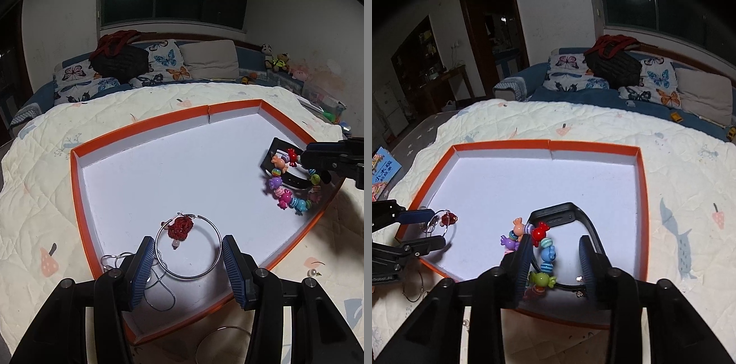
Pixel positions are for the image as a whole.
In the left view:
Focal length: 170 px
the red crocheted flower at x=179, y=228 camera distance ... 134 mm
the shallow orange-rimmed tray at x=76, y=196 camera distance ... 128 mm
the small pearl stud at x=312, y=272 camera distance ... 110 mm
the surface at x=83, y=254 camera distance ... 121 mm
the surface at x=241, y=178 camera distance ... 176 mm
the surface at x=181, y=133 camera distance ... 219 mm
